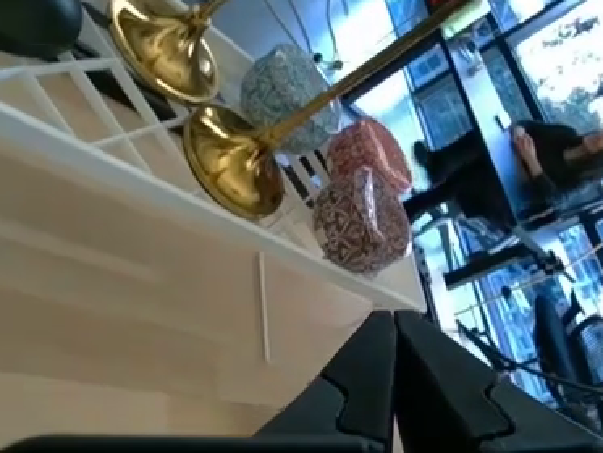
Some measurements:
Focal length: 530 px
The image puts the spot at pixel 13,382 at a depth of 0.296 m.
From the lens, the spot at pixel 371,269 is about 0.317 m away.
The camera depth at the spot at pixel 532,288 is 2.835 m.
The spot at pixel 70,413 appears at a camera distance of 0.310 m.
As for the spot at pixel 104,288 and the spot at pixel 371,347, the farther away is the spot at pixel 104,288.
The spot at pixel 419,114 has a depth from the camera of 4.030 m.
The straight-line distance between the spot at pixel 70,413 and the spot at pixel 371,347 is 0.283 m.
